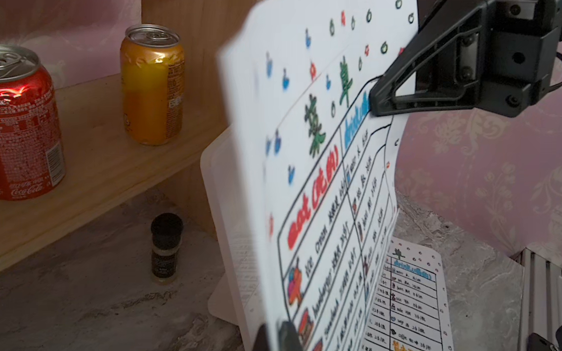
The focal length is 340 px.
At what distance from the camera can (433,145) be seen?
77.7 cm

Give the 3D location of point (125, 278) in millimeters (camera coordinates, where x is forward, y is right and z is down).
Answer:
(508, -227, 138)

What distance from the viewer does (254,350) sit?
86 millimetres

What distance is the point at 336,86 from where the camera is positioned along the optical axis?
14.2 centimetres

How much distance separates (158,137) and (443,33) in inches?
11.97

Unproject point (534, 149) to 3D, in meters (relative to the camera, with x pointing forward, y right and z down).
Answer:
(0.672, 0.499, -0.051)

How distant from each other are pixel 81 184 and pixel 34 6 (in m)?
0.255

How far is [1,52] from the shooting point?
0.257m

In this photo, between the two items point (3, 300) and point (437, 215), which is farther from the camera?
point (437, 215)

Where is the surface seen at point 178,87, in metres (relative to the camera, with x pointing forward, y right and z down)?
(0.361, -0.111, -0.091)

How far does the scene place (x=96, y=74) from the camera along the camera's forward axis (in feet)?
1.734

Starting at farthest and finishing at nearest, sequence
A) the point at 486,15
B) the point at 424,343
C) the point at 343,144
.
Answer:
the point at 424,343 > the point at 486,15 > the point at 343,144

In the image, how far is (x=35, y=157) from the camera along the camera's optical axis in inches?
10.96

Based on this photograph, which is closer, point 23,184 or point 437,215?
point 23,184

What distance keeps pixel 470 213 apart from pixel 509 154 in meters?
0.162

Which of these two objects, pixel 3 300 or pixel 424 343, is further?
pixel 424 343

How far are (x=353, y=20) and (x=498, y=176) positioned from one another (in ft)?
2.381

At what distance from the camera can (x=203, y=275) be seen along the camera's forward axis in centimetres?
53.9

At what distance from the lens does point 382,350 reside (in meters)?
0.521

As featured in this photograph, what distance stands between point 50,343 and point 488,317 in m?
0.661

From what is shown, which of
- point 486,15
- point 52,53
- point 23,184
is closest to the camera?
point 486,15

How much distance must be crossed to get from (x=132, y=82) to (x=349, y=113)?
0.868ft

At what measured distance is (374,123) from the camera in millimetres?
192
